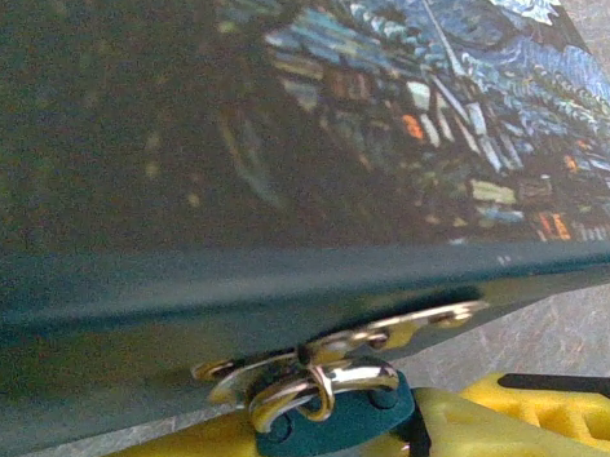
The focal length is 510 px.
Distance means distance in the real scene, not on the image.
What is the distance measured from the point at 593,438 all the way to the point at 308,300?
4.37 inches

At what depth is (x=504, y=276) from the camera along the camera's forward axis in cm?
6.0

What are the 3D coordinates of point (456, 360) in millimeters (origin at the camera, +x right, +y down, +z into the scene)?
(71, 62, 233)

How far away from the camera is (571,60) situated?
9.8 centimetres

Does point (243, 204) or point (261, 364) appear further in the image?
point (261, 364)

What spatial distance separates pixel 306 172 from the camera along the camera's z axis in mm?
50

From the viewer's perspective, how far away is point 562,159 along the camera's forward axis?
3.02 inches

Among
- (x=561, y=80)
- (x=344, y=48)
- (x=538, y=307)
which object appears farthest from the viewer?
(x=538, y=307)

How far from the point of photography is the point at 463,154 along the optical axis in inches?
2.51

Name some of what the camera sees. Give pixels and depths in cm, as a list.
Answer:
- small blue padlock (340,424): 7.3 cm
- starry-night tin (314,112): 5.3 cm

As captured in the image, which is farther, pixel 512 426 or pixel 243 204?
pixel 512 426

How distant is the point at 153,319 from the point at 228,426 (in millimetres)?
46

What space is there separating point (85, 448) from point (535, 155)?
0.124 metres

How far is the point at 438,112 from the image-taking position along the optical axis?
6.5 centimetres

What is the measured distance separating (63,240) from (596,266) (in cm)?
6.9

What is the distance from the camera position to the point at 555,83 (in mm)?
88

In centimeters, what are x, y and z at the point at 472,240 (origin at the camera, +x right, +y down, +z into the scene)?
(1.9, 0.1, 5.7)

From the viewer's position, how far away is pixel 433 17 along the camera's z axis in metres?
0.074
